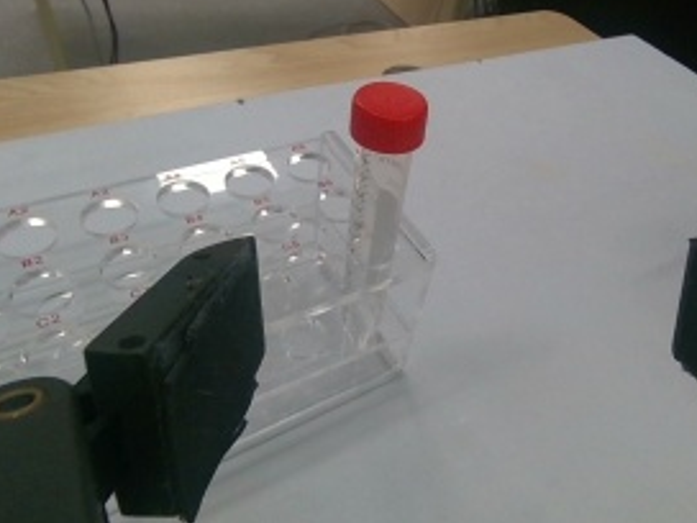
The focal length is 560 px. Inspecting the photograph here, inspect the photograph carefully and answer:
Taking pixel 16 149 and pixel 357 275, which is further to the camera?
pixel 16 149

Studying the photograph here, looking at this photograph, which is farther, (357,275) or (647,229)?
(647,229)

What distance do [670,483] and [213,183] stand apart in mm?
215

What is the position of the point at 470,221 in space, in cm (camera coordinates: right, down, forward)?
(7.0, -2.3, 31.2)

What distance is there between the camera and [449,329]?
259 mm

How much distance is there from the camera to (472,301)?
10.69 inches

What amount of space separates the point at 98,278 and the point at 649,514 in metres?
0.215

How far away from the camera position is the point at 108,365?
66 mm

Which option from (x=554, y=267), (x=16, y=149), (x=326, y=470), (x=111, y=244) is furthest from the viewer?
(x=16, y=149)

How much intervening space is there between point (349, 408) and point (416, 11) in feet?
6.549

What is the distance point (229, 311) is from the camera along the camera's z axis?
0.275 ft

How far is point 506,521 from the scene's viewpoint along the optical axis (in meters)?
0.200

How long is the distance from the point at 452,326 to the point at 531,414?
5.4 cm

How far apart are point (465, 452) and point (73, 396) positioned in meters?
0.181

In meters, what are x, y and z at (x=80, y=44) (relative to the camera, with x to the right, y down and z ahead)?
(-0.758, -0.620, 1.680)

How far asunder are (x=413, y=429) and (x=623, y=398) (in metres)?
0.099

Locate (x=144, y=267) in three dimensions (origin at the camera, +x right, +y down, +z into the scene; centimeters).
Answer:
(-6.2, 0.2, 17.9)

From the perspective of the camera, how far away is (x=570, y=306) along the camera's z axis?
0.275 metres

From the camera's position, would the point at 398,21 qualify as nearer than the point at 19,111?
No

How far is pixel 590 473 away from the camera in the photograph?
8.44 inches

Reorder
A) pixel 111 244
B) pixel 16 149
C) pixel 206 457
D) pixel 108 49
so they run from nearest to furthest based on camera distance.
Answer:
pixel 206 457 < pixel 111 244 < pixel 16 149 < pixel 108 49

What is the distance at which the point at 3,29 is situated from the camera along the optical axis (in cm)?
176.1

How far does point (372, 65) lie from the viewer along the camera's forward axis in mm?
463
